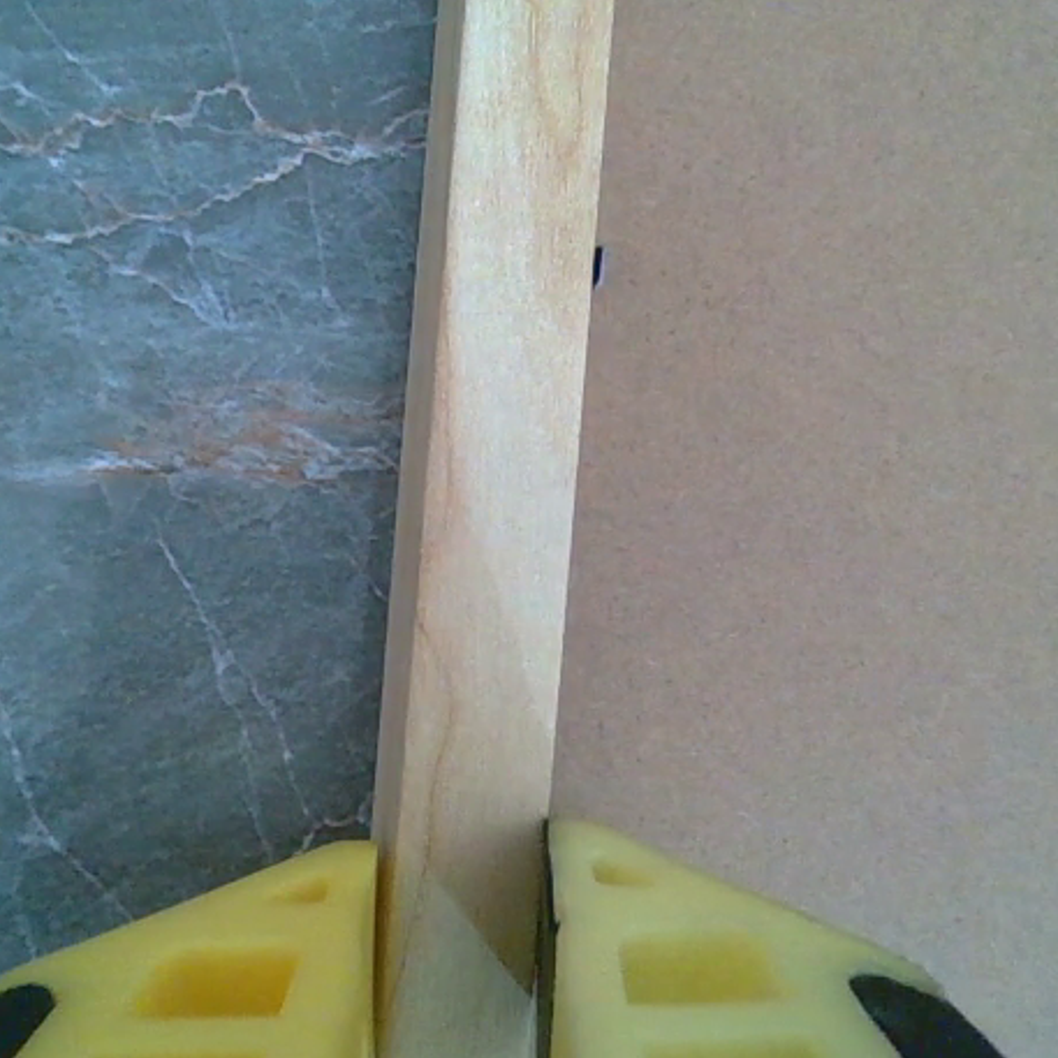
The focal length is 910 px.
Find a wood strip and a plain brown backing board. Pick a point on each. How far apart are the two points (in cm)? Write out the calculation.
Wood strip: pixel (478, 607), depth ≈ 9.5 cm
Plain brown backing board: pixel (890, 665), depth ≈ 11.9 cm
Difference in the image plane ≈ 5.6 cm
Depth difference = 11.9 - 9.5 = 2.4 cm
Straight-line distance = √(difference in the image plane² + depth difference²) = √(5.6² + 2.4²) = 6.1 cm
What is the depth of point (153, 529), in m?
0.093
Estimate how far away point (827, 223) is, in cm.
11.4
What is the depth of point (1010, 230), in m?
0.123
